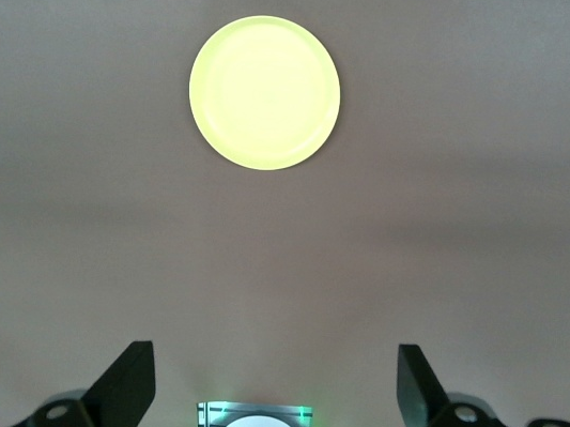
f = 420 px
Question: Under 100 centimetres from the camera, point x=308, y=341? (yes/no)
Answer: Yes.

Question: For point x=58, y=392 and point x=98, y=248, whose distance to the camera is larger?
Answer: Point x=58, y=392.

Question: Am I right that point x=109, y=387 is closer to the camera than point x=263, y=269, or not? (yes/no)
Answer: Yes.

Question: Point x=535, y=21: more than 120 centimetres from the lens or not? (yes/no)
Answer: No.

